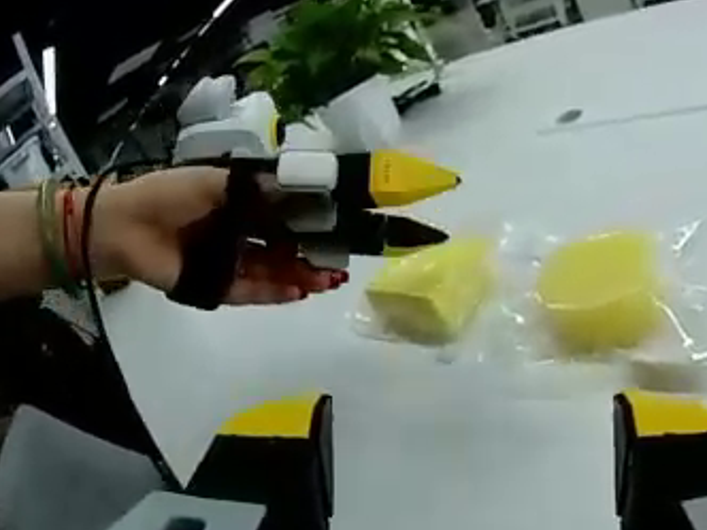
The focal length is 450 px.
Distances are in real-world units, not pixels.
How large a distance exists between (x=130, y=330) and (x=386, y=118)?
0.681 metres

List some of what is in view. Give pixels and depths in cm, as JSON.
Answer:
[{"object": "square block", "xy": [426, 288], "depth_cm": 33.0}, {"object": "potted plant", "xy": [346, 39], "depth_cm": 74.8}, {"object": "round block", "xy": [601, 288], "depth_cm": 23.1}]

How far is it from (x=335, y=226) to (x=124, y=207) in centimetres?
13.0

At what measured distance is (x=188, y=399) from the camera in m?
0.496

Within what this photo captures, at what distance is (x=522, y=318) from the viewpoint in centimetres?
30.4

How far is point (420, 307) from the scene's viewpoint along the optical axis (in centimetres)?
33.6

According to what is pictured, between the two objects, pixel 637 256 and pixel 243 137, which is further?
pixel 243 137

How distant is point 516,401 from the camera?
254mm

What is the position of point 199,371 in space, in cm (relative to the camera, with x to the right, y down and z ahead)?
(-19.8, 13.5, 53.3)

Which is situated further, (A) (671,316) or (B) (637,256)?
(B) (637,256)

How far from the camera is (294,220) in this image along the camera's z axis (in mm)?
257

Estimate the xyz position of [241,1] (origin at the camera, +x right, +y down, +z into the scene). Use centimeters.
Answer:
(-166.4, -330.2, 505.9)

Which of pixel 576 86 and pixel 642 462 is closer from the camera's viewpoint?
pixel 642 462

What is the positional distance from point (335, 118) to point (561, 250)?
645 mm

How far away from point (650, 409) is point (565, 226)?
0.988 feet

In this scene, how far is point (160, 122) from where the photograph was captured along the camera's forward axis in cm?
553.7

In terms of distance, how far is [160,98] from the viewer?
5.428 m

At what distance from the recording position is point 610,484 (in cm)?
17.6
